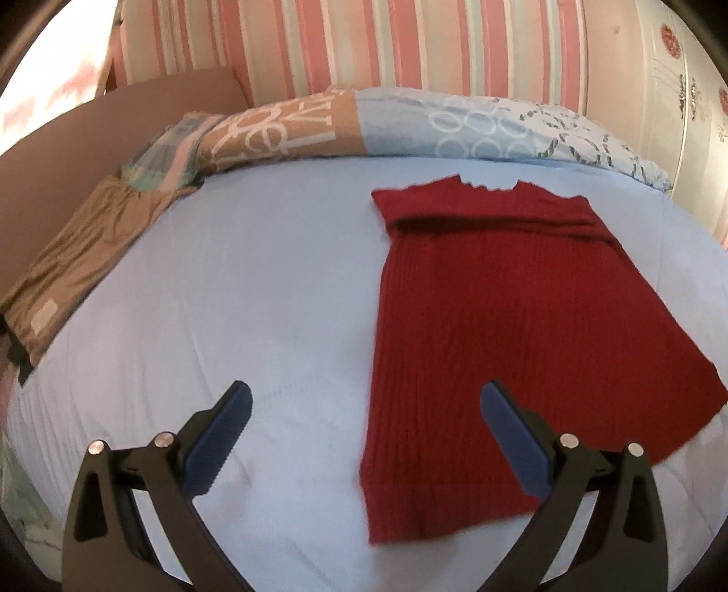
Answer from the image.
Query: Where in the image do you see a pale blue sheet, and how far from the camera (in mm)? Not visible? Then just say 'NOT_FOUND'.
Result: [237, 291], 335 millimeters
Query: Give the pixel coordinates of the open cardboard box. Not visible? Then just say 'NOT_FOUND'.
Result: NOT_FOUND
